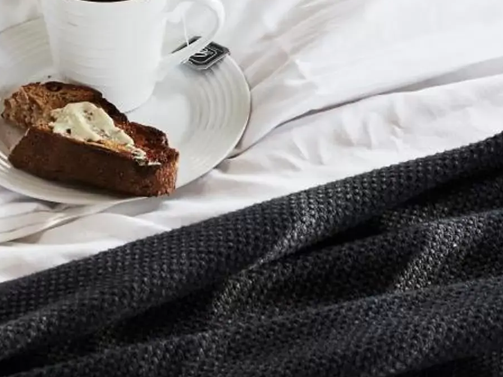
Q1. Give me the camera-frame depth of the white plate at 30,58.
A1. 1666 mm, roughly.

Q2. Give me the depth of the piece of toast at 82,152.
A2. 1558 mm, roughly.

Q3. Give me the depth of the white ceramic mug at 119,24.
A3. 1577 mm, roughly.

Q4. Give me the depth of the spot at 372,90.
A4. 1641 mm, roughly.

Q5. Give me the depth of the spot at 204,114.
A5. 1630 mm, roughly.

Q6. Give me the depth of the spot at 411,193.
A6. 1524 mm, roughly.

